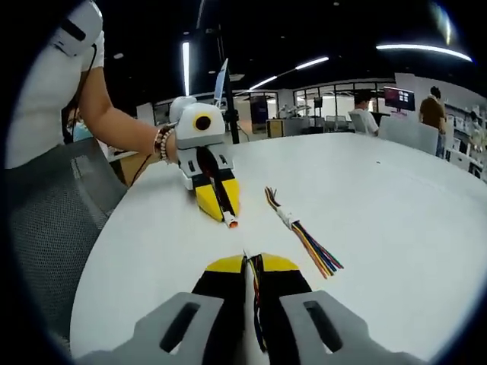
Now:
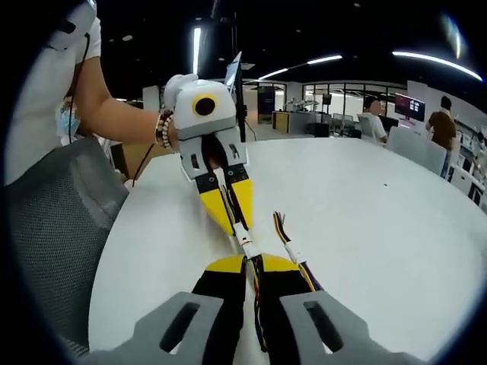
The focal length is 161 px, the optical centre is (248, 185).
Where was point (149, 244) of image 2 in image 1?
[143, 230]
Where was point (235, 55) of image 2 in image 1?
[222, 64]
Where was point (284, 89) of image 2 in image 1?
[276, 97]
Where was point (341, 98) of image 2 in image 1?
[332, 100]
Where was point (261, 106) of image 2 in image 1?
[254, 116]
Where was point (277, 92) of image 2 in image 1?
[269, 101]
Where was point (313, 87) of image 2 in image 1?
[304, 92]
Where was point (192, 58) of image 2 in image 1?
[183, 73]
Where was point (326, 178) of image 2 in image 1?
[319, 163]
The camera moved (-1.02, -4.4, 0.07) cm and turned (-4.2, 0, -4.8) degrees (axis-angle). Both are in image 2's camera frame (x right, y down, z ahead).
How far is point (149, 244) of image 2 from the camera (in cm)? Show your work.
Same point in image 1: (143, 230)
Lens distortion: too large to triangulate
Depth by eye ≈ 17.6 cm
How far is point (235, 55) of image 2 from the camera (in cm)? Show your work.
Same point in image 1: (222, 64)
Lens distortion: too large to triangulate
Depth by eye ≈ 58.5 cm
